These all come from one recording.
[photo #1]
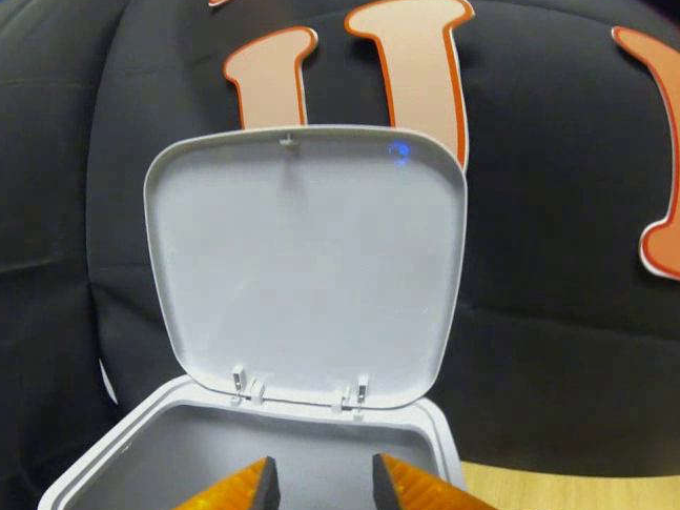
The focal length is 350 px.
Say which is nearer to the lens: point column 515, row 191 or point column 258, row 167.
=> point column 258, row 167
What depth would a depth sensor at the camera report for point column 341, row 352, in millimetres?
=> ~204 millimetres
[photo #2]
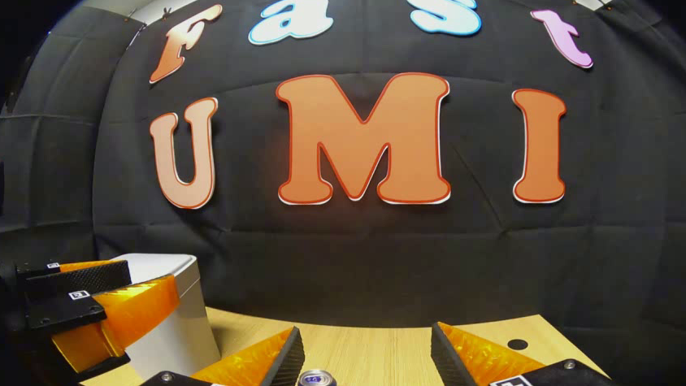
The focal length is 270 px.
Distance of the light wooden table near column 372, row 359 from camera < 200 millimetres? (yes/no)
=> no
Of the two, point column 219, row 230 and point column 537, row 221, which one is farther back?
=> point column 219, row 230
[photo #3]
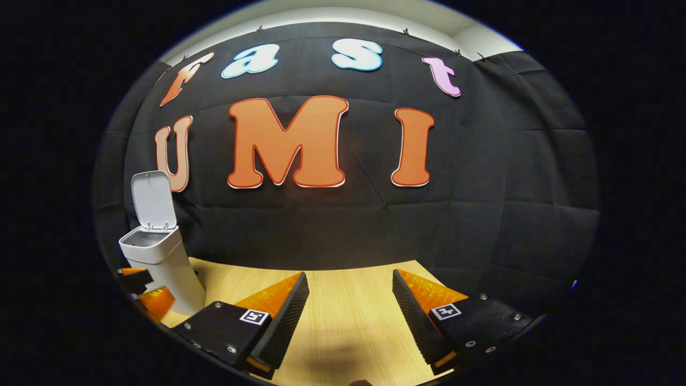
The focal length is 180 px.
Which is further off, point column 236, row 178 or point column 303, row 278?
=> point column 236, row 178
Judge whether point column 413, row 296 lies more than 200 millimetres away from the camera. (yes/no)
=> no
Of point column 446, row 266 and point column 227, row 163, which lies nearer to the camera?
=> point column 227, row 163
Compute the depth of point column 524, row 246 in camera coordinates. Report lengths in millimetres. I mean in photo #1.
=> ~277 millimetres
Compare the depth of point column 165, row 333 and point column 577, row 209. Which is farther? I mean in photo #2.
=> point column 577, row 209
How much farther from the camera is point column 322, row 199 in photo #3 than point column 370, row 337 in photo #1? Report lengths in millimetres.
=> 329 millimetres
